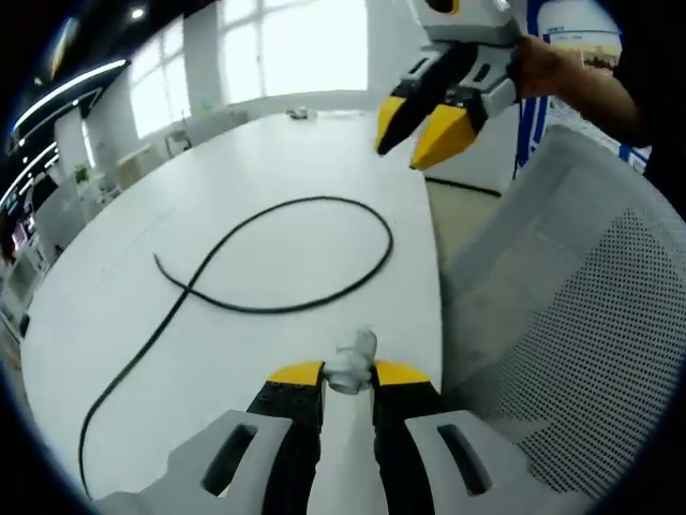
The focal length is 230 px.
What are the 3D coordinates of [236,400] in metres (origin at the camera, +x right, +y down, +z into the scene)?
(-0.101, 0.129, 0.162)

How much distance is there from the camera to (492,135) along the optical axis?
1.81 meters

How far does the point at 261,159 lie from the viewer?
655 mm

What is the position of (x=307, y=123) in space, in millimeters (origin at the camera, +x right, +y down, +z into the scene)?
(-241, -837, 1197)

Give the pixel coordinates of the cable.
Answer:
(268, 309)

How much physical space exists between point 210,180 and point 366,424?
2.194 ft

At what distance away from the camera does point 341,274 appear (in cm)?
28.7

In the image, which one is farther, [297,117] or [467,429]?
[297,117]

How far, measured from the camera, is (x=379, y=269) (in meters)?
0.29

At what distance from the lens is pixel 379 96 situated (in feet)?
6.47

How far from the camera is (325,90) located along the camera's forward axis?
2022mm

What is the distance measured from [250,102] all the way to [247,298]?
295.3 centimetres

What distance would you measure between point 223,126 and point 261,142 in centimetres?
85.1

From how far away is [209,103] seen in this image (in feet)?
6.56

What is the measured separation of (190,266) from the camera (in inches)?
11.34

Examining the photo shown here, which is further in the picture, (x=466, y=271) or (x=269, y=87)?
(x=269, y=87)

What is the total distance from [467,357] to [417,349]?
5.8 cm

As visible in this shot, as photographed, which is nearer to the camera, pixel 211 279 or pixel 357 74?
pixel 211 279
